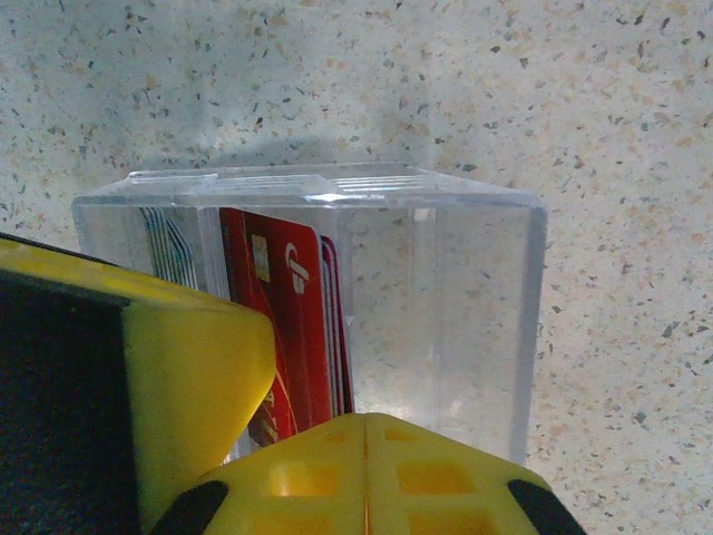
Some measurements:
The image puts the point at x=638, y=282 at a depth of 13.2 centimetres.
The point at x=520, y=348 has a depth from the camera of 14.3 centimetres.
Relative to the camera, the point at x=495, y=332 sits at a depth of 14.2 centimetres.
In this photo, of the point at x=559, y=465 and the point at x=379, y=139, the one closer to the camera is the point at x=379, y=139.
